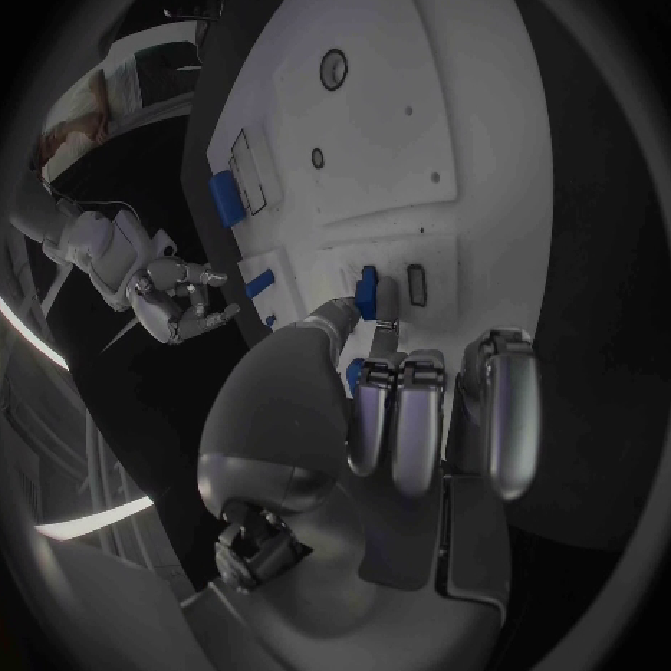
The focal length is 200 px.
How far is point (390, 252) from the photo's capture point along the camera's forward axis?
0.396 ft

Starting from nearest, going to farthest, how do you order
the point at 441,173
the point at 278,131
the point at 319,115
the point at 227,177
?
the point at 441,173 < the point at 319,115 < the point at 278,131 < the point at 227,177

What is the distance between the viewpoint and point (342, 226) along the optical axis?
14.7 cm

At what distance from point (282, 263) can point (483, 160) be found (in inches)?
8.10

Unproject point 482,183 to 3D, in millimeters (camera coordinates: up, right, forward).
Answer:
(62, 74, 71)

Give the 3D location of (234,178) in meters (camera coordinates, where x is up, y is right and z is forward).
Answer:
(0.160, -0.130, 0.203)

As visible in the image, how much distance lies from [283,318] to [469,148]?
10.12 inches

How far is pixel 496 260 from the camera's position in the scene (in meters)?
0.083

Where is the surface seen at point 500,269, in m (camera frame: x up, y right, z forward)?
(0.029, 0.091, 0.083)

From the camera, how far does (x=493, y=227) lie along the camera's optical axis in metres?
0.077

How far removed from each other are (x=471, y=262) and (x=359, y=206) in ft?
0.248

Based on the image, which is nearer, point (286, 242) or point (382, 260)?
point (382, 260)

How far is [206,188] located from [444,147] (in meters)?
0.447

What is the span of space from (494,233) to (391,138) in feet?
0.226

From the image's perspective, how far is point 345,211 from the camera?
5.06 inches

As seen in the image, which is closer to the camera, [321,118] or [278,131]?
[321,118]

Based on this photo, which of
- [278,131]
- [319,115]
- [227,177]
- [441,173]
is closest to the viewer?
[441,173]

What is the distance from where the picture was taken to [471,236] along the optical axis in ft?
0.287

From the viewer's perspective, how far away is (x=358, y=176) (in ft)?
0.354

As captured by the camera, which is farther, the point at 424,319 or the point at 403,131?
the point at 424,319

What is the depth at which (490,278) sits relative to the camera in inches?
3.53

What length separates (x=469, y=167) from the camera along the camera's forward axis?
72 millimetres

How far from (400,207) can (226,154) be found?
252 mm
